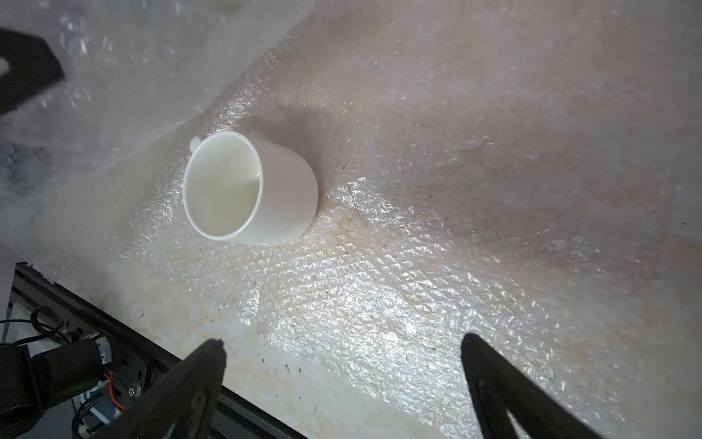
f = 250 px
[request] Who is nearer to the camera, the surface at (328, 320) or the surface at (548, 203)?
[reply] surface at (548, 203)
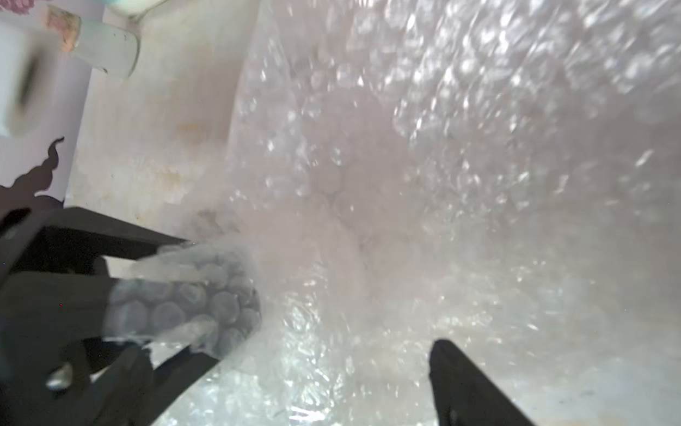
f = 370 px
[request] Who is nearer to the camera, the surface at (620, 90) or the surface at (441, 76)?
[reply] surface at (620, 90)
